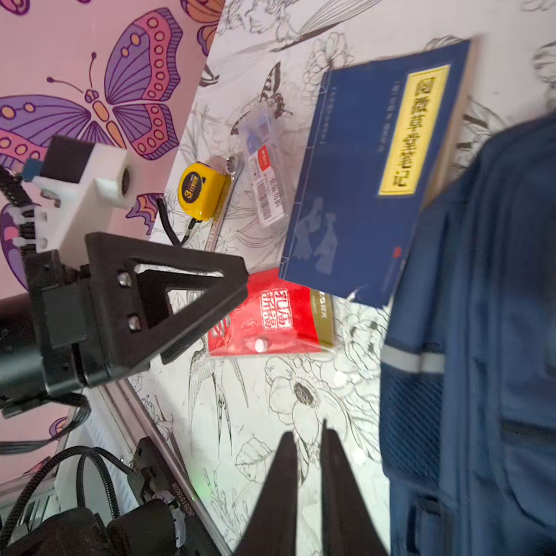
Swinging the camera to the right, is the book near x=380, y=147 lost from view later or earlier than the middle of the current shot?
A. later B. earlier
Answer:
A
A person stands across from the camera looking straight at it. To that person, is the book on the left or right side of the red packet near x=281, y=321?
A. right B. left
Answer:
B
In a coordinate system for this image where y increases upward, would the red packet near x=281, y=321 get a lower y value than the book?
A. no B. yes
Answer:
B
